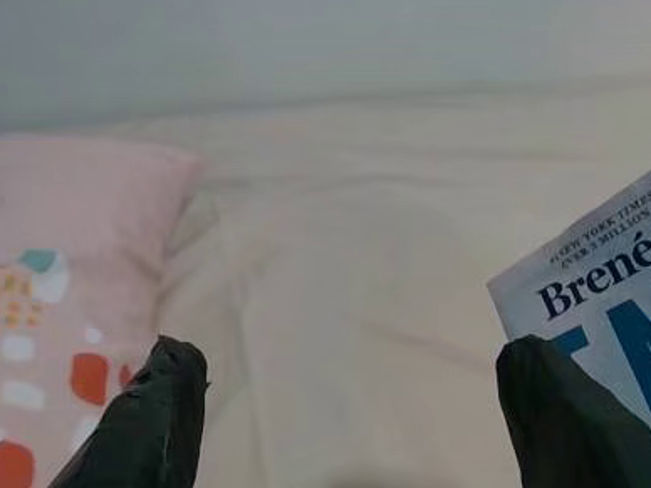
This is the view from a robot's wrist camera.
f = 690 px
Query: Who is nearer to the camera, point column 180, row 453 or point column 240, row 438? Answer in a sentence.
Result: Comparing point column 180, row 453 and point column 240, row 438, the smaller distance from the camera belongs to point column 180, row 453.
Query: How far does the camera sit from point column 289, row 10? Answer in a sentence.
Result: The depth of point column 289, row 10 is 87.6cm.
Query: what depth is point column 168, row 22 at
Answer in a sentence.
Result: From the lens, point column 168, row 22 is about 85.9cm away.
Query: From the camera, how far is point column 281, row 428? Answer in a sentence.
Result: From where the picture was taken, point column 281, row 428 is about 44.4cm away.
